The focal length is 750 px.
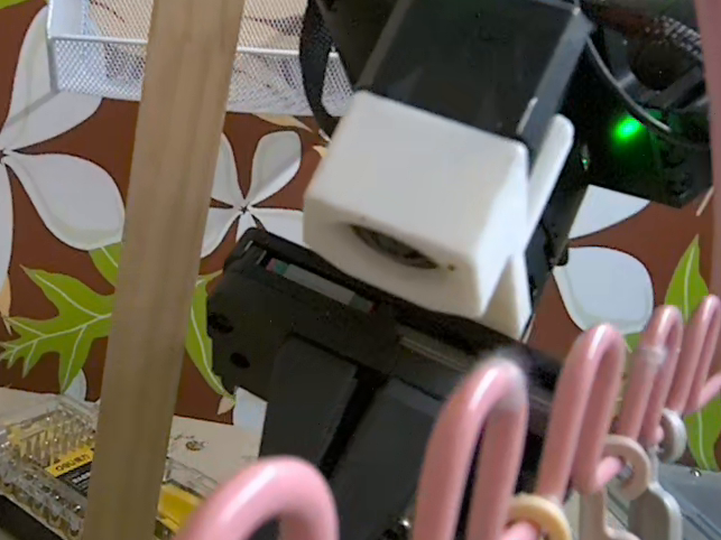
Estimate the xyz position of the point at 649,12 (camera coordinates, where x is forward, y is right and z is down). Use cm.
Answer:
(26.4, 8.3, -7.3)

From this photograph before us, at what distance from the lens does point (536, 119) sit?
0.435ft

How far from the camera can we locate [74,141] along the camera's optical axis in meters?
0.648

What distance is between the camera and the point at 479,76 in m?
0.134

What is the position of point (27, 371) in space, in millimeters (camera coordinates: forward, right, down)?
(693, -332, 94)

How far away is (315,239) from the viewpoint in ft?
0.461

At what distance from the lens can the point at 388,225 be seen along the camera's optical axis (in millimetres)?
126

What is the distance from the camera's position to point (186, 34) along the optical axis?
0.739 feet

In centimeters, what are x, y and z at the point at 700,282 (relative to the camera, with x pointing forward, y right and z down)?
(81.5, 30.3, 1.4)

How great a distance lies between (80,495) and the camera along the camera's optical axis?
0.425 metres

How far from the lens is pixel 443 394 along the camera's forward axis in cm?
18.3

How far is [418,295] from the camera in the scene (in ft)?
0.469
